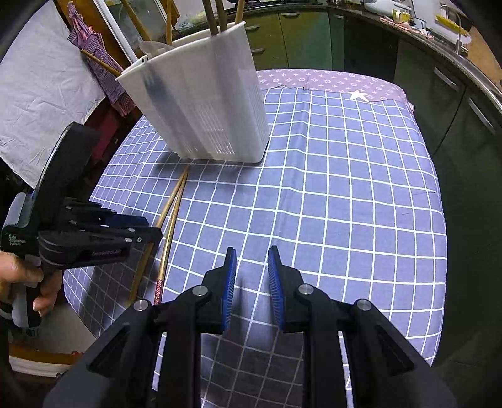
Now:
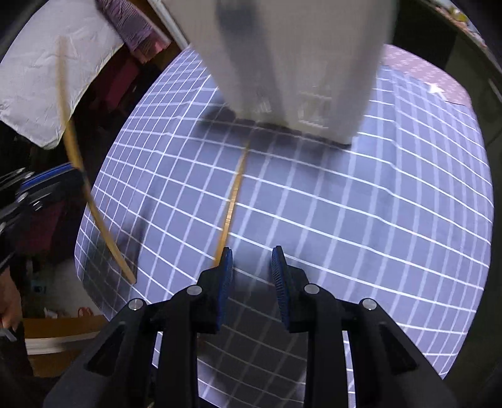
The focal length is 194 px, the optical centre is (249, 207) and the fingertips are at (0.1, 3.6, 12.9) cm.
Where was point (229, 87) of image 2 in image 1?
[167, 136]
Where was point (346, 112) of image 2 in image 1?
[237, 137]
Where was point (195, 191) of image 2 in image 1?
[150, 214]
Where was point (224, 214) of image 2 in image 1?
[168, 227]
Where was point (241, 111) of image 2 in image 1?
[180, 152]
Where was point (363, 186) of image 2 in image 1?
[271, 190]
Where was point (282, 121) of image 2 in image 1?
[208, 155]
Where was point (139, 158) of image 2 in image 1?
[115, 195]
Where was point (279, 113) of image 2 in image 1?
[202, 149]
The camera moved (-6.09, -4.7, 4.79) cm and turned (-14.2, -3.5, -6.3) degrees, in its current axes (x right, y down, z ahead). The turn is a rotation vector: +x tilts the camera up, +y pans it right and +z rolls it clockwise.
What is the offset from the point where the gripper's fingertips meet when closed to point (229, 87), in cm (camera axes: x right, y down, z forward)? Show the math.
Same point in image 1: (167, 136)
Lens distortion: too large to triangulate
Estimated depth ~ 14.9 cm
Right of the camera ~ -1.8 cm
Down from the camera ~ -10.7 cm
Offset = (right, down, depth) - fingertips = (-1.8, -10.7, 14.9) - (0.1, 3.6, 12.9) = (-1.9, -14.3, 2.0) cm
Is that point where the fingertips would close? no
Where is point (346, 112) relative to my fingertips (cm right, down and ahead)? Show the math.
Same point in image 1: (237, 137)
Lens distortion: too large to triangulate
Estimated depth ~ 11.8 cm
Right of the camera ~ 7.2 cm
Down from the camera ~ -7.1 cm
Offset = (right, down, depth) - fingertips = (7.2, -7.1, 11.8) - (0.1, 3.6, 12.9) = (7.1, -10.7, -1.1) cm
Is that point where the fingertips would close? no
